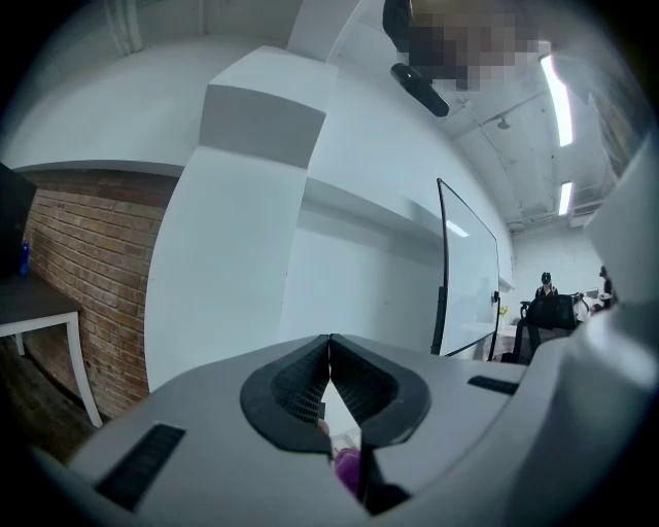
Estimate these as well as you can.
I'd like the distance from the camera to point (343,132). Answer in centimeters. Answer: About 64.4 cm from the camera.
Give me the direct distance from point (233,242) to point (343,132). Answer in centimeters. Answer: Roughly 72.4 cm.
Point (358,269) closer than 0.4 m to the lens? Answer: no
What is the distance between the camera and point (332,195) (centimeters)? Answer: Depth: 62.6 cm.
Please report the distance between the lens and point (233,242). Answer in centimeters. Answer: The depth is 39.2 cm.
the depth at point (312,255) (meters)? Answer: Its depth is about 0.658 m.
